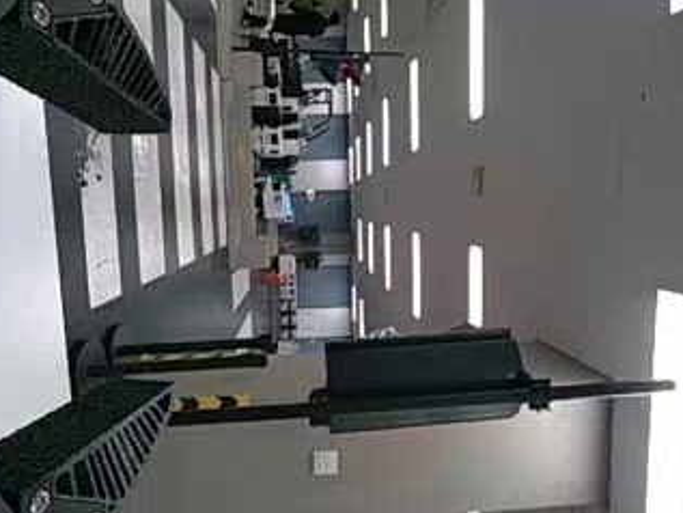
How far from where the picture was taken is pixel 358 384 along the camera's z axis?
1.660m

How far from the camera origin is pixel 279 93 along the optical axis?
9069mm

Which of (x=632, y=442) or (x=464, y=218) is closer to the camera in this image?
(x=632, y=442)

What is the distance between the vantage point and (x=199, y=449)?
7.729 feet

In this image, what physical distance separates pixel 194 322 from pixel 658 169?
391.5cm

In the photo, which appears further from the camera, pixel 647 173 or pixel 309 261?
pixel 309 261

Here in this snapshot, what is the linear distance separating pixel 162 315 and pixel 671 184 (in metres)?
3.277

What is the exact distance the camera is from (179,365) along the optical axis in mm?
2302

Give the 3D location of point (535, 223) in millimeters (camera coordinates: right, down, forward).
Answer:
(1339, -230, 3211)

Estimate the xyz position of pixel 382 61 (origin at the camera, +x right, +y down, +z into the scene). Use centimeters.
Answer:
(76.2, -362.4, 864.8)

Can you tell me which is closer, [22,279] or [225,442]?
[22,279]

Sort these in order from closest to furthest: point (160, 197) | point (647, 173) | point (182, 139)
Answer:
point (647, 173)
point (160, 197)
point (182, 139)

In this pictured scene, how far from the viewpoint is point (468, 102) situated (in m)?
4.427

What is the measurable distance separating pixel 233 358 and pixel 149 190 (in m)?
1.626

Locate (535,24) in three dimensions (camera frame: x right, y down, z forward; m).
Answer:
(1.319, -1.576, 3.141)

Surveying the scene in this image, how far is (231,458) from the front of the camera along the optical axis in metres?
2.365

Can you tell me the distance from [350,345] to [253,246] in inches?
209.99

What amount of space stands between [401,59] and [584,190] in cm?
535.4

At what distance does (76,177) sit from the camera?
2289 millimetres

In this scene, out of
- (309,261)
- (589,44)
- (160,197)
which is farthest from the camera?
(309,261)

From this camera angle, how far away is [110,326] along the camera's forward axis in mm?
2640

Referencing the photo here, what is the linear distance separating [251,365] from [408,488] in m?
1.040

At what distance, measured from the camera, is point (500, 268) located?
3.802 metres
